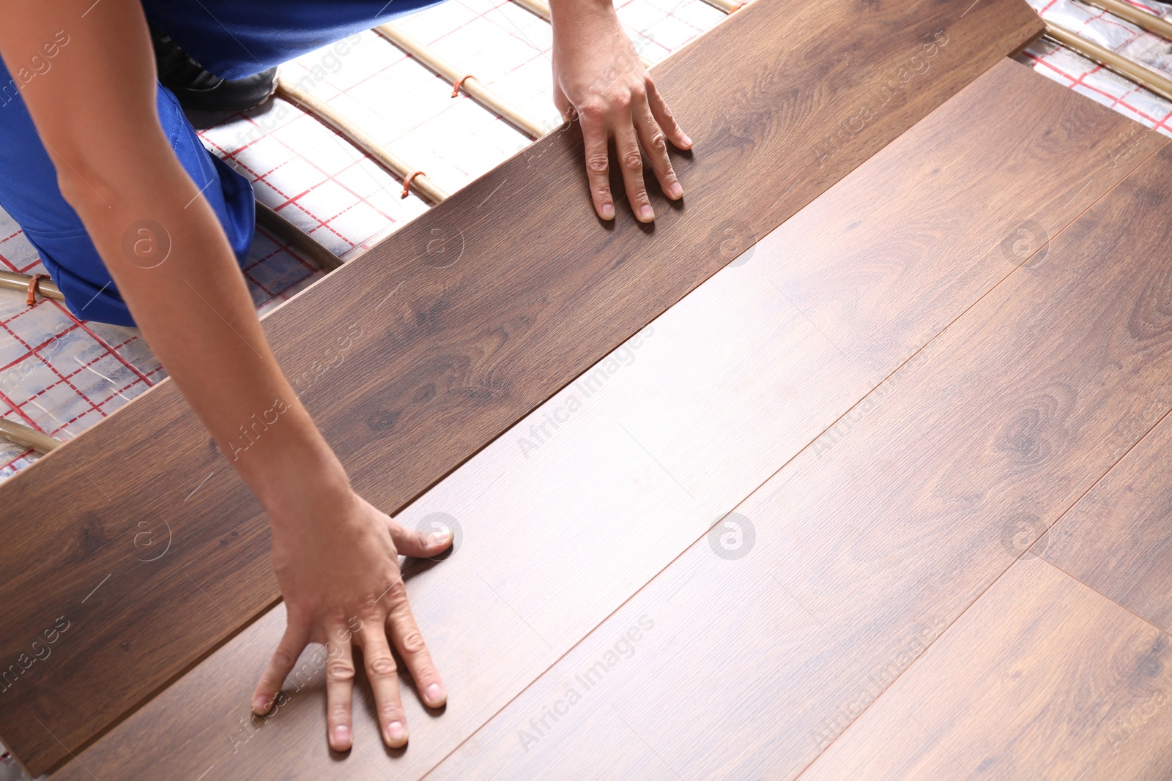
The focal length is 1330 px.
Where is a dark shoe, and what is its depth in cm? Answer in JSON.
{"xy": [205, 82], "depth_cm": 126.5}
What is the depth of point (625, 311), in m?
0.982
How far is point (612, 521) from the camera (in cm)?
87.9
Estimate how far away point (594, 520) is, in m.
0.879
